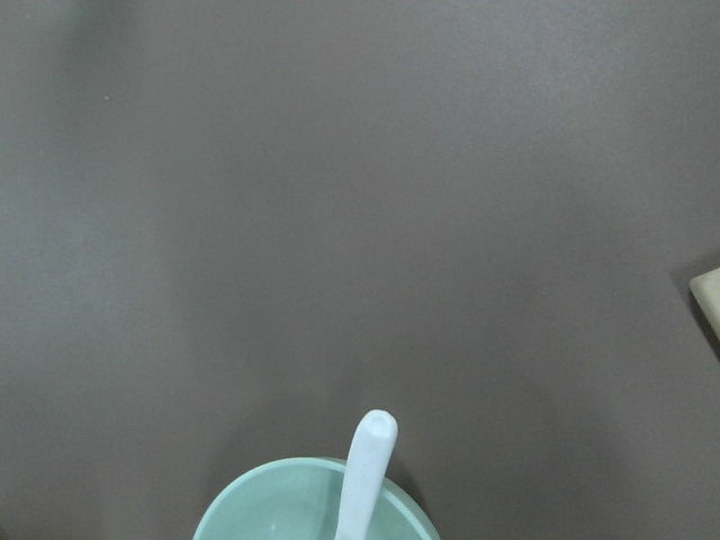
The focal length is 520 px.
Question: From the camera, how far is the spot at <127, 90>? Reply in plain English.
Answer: The distance between the camera and the spot at <127, 90> comes out to 0.374 m.

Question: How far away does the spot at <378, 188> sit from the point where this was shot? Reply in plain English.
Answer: The spot at <378, 188> has a depth from the camera of 0.299 m.

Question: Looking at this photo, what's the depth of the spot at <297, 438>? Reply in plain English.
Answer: From the look of it, the spot at <297, 438> is 0.299 m from the camera.

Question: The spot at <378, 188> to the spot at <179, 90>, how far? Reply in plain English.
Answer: A string stretched from the spot at <378, 188> to the spot at <179, 90> would measure 0.166 m.

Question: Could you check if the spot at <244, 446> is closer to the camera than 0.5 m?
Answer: yep

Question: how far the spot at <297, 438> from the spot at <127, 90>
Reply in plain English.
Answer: The direct distance between the spot at <297, 438> and the spot at <127, 90> works out to 0.272 m.

